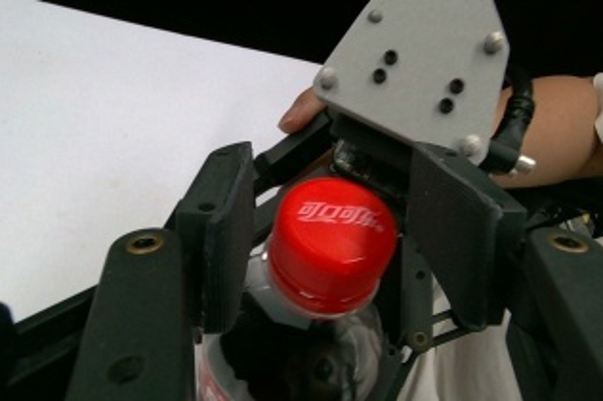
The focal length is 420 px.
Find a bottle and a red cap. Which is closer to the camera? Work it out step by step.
Bottle: pixel (298, 352), depth ≈ 12.6 cm
Red cap: pixel (331, 241), depth ≈ 10.1 cm
Comparison: 10.1 < 12.6
Closer: red cap
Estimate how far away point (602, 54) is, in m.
0.873
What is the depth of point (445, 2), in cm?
12.8
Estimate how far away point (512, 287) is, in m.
0.076
